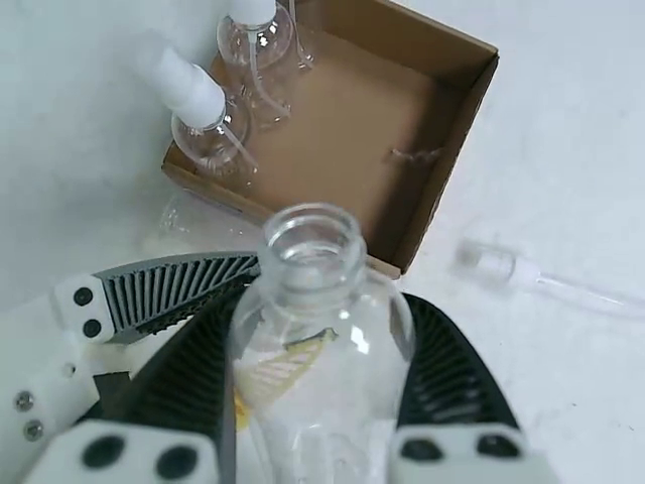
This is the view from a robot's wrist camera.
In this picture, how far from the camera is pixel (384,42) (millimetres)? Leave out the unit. 307
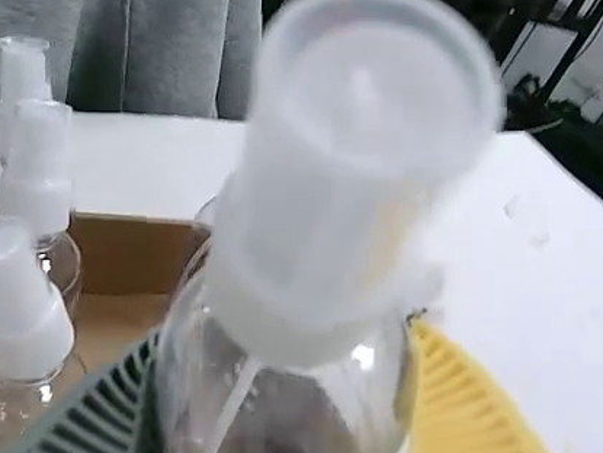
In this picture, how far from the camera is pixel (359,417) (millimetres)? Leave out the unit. 100
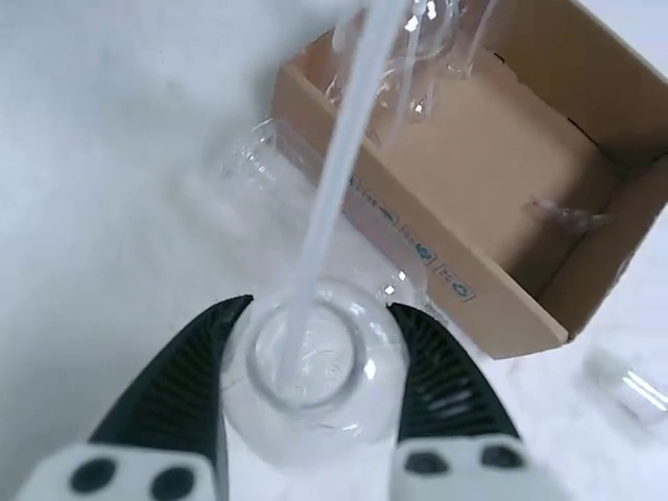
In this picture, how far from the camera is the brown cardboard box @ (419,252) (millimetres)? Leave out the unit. 217
